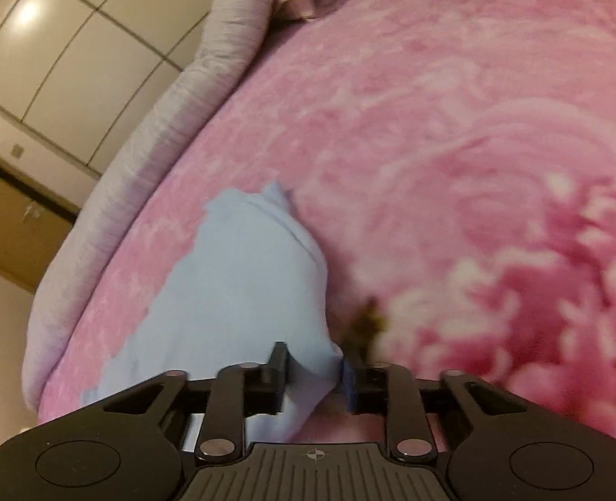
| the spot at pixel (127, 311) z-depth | 50.8 cm. |
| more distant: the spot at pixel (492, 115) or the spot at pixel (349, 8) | The spot at pixel (349, 8). |
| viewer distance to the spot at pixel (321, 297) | 16.8 cm. |
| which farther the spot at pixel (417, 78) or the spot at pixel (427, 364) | The spot at pixel (417, 78). |
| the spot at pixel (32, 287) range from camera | 186.7 cm. |
